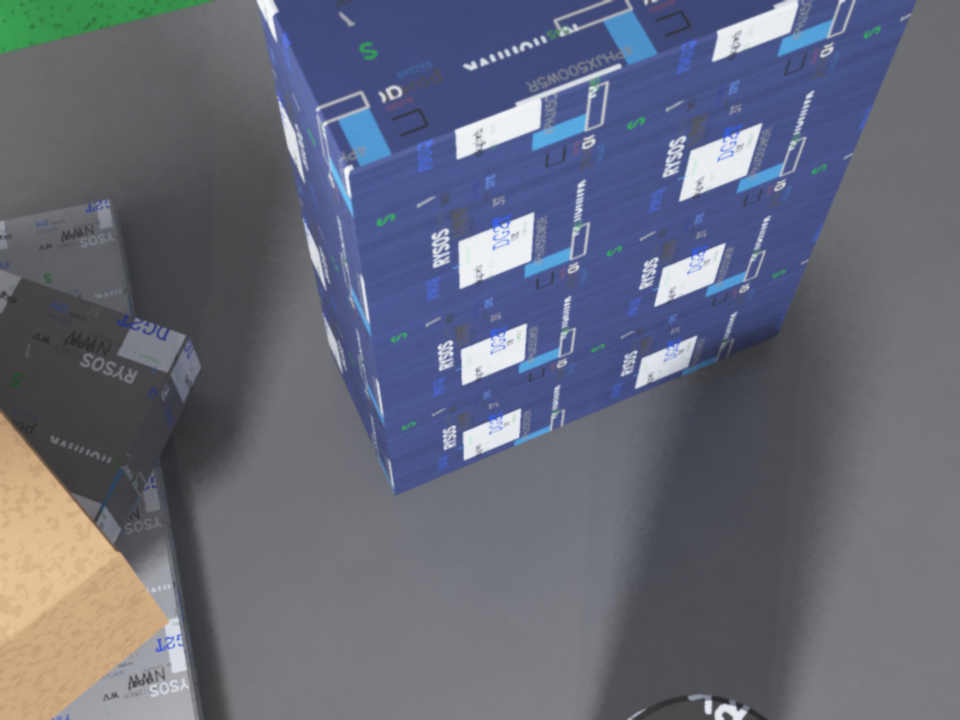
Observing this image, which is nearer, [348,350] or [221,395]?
[348,350]

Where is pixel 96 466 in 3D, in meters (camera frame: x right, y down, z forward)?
(-0.130, 0.036, 0.528)

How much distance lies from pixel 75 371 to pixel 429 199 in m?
0.205

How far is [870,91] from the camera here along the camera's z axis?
442 millimetres

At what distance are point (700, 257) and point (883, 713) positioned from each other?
17.5cm

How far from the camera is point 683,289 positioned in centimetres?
51.3

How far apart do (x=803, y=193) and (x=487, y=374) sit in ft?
0.379

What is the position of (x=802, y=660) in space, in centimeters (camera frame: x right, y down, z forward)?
(11.3, 10.5, 54.5)

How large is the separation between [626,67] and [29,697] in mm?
258

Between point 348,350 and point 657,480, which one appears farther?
point 657,480

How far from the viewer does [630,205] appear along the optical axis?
1.444 feet

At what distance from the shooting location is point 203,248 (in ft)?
2.007

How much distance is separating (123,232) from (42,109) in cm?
6.9

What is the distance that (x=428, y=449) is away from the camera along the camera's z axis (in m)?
0.542

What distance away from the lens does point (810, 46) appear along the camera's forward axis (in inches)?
15.87

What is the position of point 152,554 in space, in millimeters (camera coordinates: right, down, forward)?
(-115, 68, 545)

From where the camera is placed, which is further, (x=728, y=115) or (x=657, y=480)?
(x=657, y=480)

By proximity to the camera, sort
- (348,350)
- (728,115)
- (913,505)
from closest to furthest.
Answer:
(728,115) < (348,350) < (913,505)

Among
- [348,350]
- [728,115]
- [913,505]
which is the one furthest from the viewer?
[913,505]

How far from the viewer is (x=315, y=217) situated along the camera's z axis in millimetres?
462

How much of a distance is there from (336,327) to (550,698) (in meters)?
0.149

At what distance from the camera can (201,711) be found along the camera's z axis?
0.535m

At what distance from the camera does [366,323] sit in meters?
0.442
